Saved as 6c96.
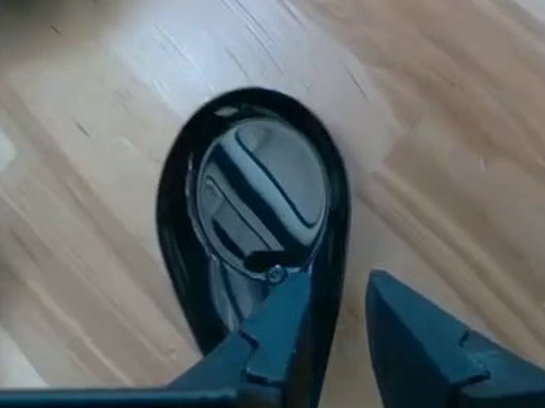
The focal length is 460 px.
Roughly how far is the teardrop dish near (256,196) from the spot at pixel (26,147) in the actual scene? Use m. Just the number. 0.084
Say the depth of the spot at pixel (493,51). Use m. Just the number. 0.107
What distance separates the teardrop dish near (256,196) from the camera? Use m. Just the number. 0.107
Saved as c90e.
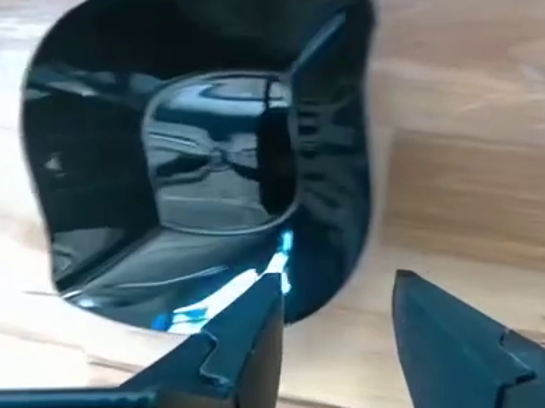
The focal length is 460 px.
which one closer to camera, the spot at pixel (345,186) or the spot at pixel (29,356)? spot at pixel (345,186)
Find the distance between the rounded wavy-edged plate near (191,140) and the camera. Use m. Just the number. 0.123
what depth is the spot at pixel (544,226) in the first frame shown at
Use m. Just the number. 0.102
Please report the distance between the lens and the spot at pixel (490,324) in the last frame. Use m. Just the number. 0.074
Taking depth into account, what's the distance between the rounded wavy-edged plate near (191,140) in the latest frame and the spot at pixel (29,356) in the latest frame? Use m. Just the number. 0.124
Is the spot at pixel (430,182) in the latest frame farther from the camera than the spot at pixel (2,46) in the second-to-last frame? No.
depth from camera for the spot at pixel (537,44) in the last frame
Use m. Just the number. 0.098
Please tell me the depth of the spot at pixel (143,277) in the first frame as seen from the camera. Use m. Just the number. 0.132
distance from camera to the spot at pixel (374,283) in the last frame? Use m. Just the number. 0.128
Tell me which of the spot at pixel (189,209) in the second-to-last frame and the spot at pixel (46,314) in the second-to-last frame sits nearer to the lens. spot at pixel (189,209) in the second-to-last frame
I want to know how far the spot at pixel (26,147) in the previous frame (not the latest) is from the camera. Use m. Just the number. 0.147
